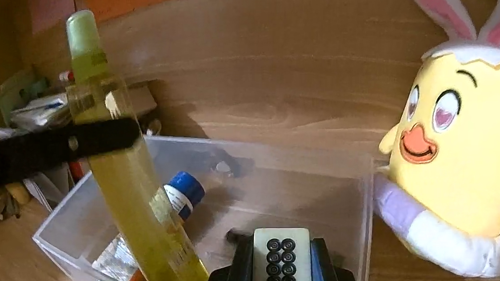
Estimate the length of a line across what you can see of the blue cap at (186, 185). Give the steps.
Physical span ≈ 3.6 cm
Endpoints: (175, 175), (201, 199)
Apparent span = sqrt((201 - 175)^2 + (199 - 175)^2) = 35 px
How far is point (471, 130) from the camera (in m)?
0.14
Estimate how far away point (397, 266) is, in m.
0.21
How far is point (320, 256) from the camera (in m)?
0.10
